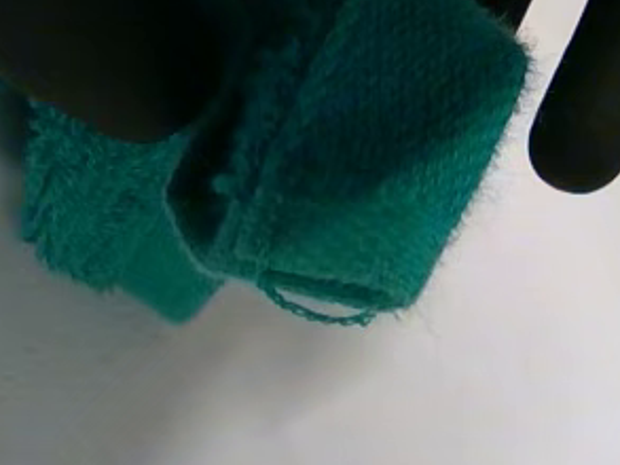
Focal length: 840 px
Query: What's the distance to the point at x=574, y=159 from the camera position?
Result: Approximately 13.8 cm.
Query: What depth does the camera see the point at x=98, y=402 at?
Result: Approximately 16.2 cm.
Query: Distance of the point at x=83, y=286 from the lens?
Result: Approximately 17.1 cm.
